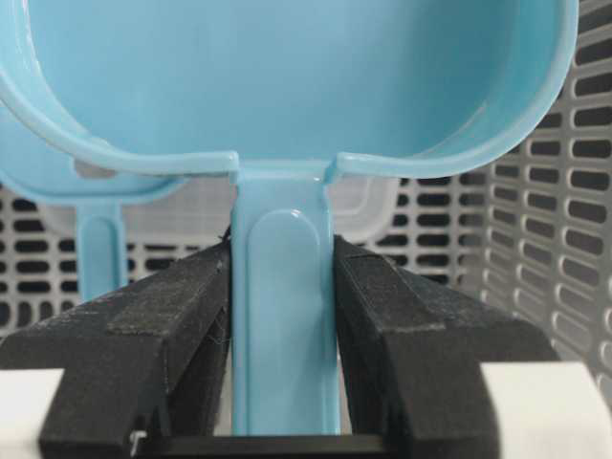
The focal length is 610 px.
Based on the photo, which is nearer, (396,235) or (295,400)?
(295,400)

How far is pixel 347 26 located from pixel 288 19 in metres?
0.018

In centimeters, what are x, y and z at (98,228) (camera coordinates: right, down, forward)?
(-10.9, 0.1, 33.6)

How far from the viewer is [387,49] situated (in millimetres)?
182

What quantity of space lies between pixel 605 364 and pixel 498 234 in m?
0.131

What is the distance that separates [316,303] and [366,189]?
0.210 meters

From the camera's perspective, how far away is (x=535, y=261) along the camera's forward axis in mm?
365

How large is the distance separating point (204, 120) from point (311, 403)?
0.088 m

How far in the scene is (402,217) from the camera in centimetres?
45.1

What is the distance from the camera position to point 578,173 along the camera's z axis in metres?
0.331

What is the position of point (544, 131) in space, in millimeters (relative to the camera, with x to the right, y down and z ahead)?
(146, -55, 355)

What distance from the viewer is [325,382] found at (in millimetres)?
140

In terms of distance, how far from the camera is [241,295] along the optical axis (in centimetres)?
14.3

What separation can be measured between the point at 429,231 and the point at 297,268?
1.041ft

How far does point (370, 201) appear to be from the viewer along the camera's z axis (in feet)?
1.137

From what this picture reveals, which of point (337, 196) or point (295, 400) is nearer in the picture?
point (295, 400)

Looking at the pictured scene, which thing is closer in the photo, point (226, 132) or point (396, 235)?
point (226, 132)

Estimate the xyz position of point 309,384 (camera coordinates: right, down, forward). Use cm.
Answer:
(0.3, 3.7, 14.0)

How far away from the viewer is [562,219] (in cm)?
33.7

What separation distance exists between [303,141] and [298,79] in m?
0.018

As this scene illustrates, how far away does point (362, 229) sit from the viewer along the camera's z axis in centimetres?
34.9
